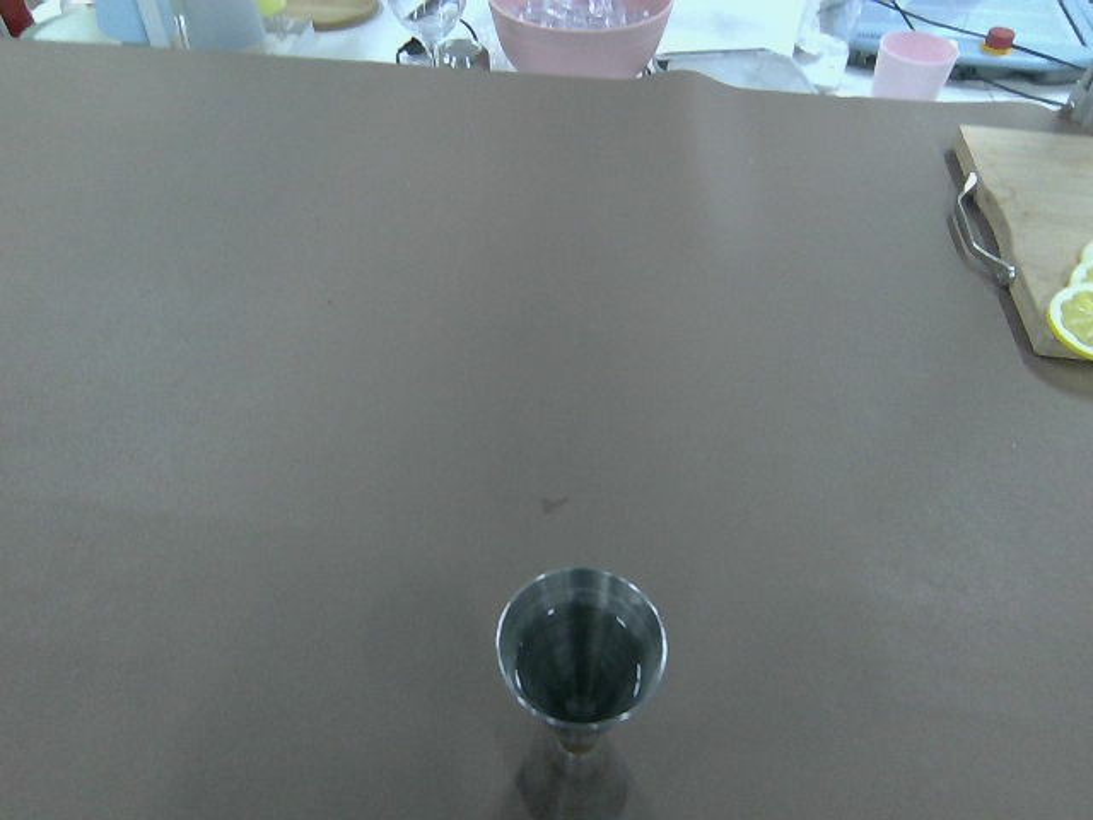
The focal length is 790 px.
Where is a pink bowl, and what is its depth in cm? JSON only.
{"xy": [574, 52], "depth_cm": 77.8}
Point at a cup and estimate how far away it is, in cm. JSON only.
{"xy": [916, 60], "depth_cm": 80.2}
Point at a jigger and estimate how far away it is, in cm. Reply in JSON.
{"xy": [583, 641], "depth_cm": 24.7}
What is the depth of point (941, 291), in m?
0.506
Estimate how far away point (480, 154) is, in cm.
61.0
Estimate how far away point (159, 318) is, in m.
0.486
